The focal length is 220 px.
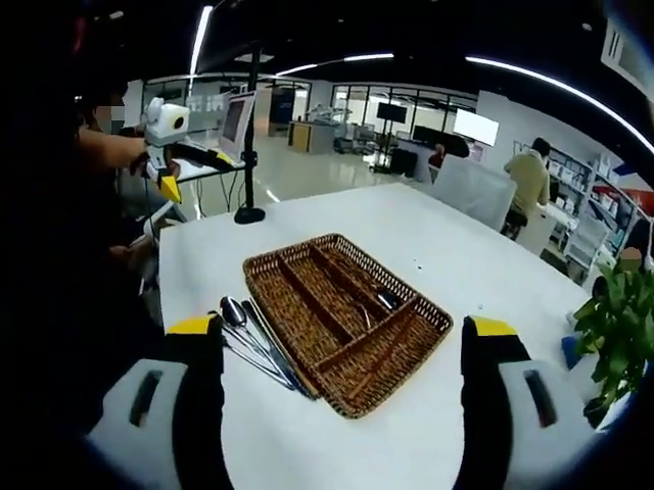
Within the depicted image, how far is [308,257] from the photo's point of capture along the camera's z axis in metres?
0.513

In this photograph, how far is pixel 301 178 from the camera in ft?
11.752

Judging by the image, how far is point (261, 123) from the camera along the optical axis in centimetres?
570.0

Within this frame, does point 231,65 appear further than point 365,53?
Yes

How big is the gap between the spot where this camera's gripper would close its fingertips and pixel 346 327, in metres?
0.262

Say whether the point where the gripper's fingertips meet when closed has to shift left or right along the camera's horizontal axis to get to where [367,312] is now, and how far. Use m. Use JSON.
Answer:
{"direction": "right", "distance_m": 0.045}

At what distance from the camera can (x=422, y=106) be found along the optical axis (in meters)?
5.307

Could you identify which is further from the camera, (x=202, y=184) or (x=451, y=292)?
(x=202, y=184)

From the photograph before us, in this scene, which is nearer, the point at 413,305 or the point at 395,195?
the point at 413,305

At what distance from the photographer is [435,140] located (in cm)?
457.2

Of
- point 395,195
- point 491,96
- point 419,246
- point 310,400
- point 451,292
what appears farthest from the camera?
point 491,96

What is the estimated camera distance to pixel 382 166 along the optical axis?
4636 mm

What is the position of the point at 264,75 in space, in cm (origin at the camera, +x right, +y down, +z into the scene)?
(-231.9, -479.3, 526.0)

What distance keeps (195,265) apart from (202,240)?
0.108 meters

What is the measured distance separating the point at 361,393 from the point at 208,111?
280.48 inches

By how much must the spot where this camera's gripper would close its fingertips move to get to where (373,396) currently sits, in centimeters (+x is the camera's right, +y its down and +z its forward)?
(4.1, 19.5, 11.7)

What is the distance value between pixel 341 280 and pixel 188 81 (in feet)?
24.684

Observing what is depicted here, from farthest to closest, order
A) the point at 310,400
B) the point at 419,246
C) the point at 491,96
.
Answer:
the point at 491,96 > the point at 419,246 > the point at 310,400

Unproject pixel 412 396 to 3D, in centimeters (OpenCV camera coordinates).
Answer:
(11.6, 26.5, 24.7)

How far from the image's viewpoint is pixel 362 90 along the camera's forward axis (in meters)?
5.811

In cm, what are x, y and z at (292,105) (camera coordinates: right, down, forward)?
(-141.1, -380.3, 587.6)

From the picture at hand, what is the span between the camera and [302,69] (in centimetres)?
540.1

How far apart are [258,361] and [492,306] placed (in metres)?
0.541

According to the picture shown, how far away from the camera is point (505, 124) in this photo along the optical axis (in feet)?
12.452

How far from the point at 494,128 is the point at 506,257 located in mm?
2688

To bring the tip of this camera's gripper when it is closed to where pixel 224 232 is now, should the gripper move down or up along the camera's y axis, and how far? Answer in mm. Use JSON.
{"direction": "up", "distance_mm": 42}

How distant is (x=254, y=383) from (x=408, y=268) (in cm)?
44.1
